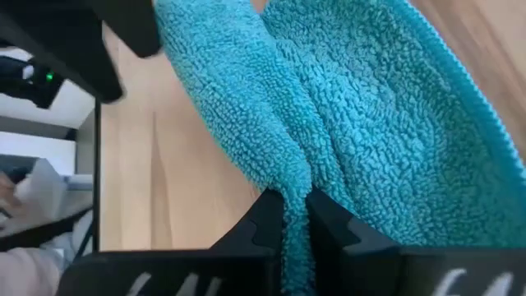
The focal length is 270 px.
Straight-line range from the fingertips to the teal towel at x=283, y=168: 1.6 centimeters.
